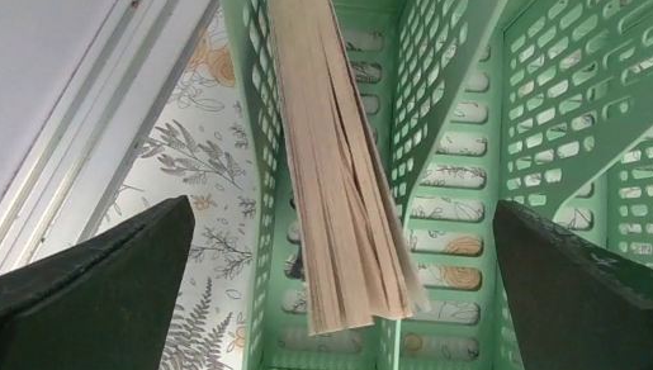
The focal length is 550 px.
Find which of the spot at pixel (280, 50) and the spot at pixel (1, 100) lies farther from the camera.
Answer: spot at pixel (1, 100)
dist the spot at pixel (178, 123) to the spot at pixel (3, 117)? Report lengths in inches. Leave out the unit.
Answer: 4.7
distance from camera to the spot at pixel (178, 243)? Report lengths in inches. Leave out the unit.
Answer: 5.6
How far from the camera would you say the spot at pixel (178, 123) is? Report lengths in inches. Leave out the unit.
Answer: 15.5
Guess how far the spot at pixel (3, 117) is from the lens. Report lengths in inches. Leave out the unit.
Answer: 15.0
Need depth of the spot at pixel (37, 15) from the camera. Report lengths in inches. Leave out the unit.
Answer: 14.1
